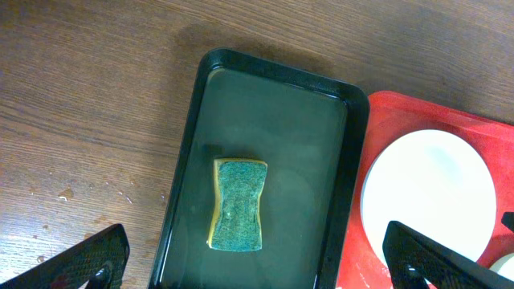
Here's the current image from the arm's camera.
Along the horizontal axis of the image, is the sponge at pixel (239, 172) left or right of the red tray at pixel (402, 115)? -> Left
Would you say the gripper sits to the left of the white plate at pixel (429, 187)? -> Yes
Is the dark green tray at pixel (275, 115) positioned on the left of my jaws? -> No
Would the gripper's fingertips be short of the red tray at pixel (402, 115) after a 330 mm push forward? -> No
Does the red tray at pixel (402, 115) need to move down or up in the image so that it reaches the white plate at pixel (429, 187)? -> Down
